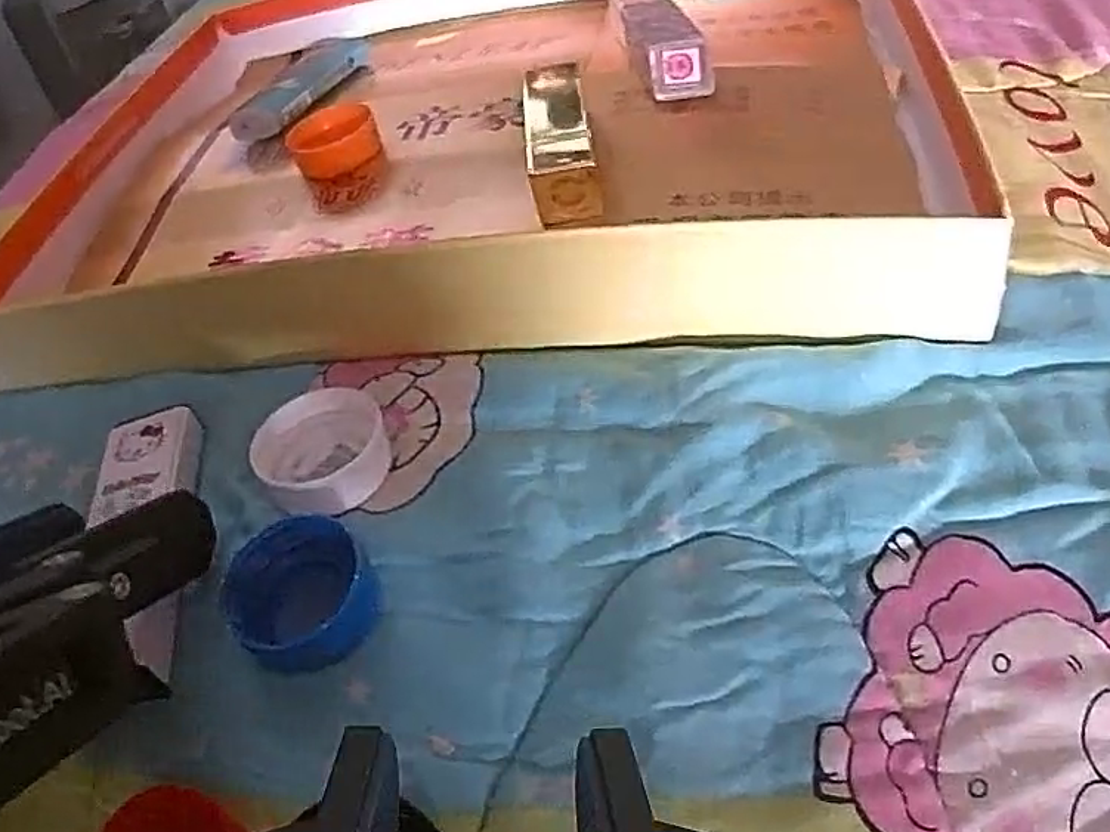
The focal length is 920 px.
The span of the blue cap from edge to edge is 30 mm.
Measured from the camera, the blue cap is 182 mm away.
